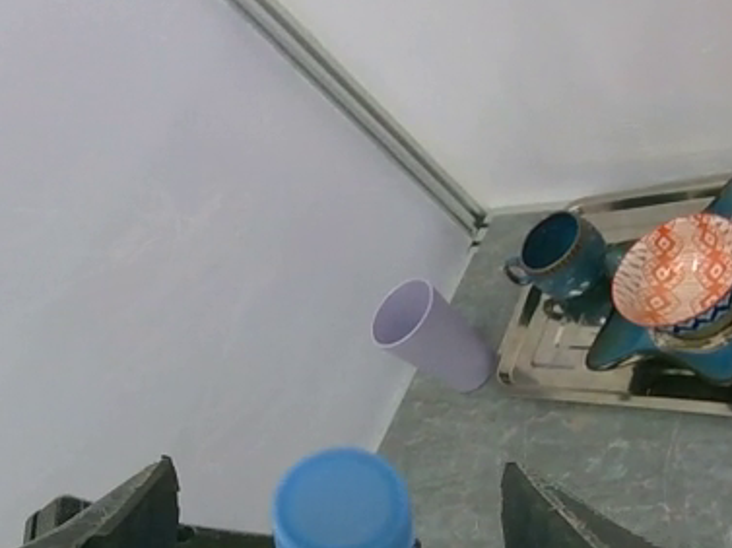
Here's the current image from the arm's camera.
### How much farther forward along the gripper's pointing direction is the round blue cap than the fingertips? Tell me briefly.
Around 9 mm to go.

